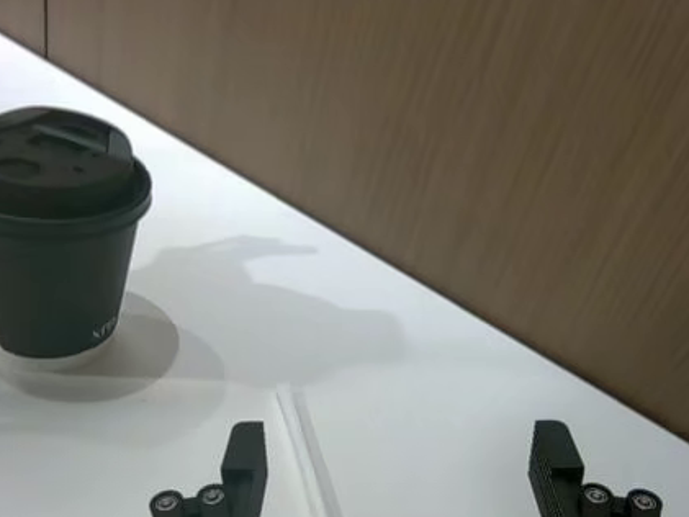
How far away does the surface at 331,257 sit from the point where this was shot?
Approximately 475 mm

Depth check: which is nearer the camera, the surface at 383,202 or the surface at 661,318?
The surface at 661,318

Quick one: depth of the surface at 15,419?
Approximately 291 mm

Is the gap between the camera and the surface at 390,105 smaller than 1000 mm? Yes or no?
Yes

How far off is the surface at 283,360 from whoever took this picture?
Approximately 368 mm

